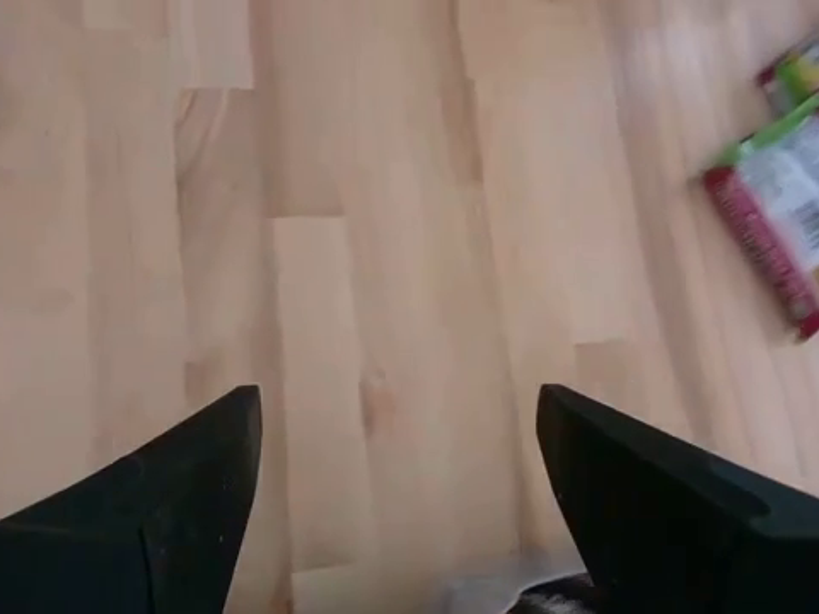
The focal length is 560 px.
What is the forward (approach-axis) distance from the jaw tips to the packet seen at (807, 210) (centimetres)? Reply in plain English. -> Estimated 26.4 centimeters.
Give the horizontal offset in the image from the fingertips to the packet seen at (807, 210). Measure in centimetres. Reply in plain English. -> Around 28.6 centimeters to the right.
